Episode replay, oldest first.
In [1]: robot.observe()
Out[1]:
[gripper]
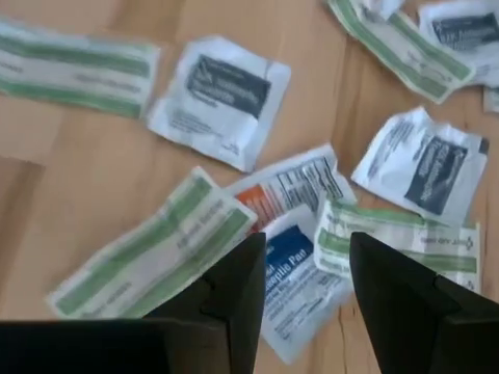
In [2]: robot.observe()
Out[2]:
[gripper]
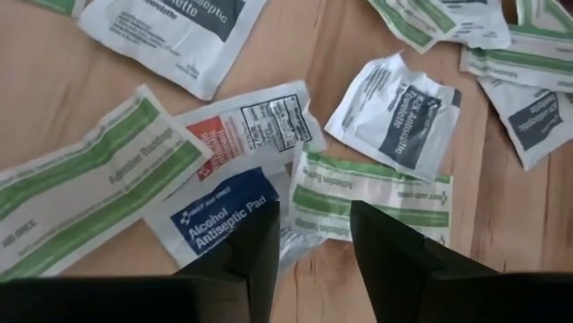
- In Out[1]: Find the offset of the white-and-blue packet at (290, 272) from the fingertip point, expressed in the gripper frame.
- Left by 0.7 centimeters, down by 2.7 centimeters, forward by 2.3 centimeters
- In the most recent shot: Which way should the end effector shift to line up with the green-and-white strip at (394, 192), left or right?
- Right
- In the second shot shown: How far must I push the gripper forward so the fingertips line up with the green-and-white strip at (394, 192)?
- 1.9 centimeters
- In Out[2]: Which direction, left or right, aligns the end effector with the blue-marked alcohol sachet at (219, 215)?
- Left
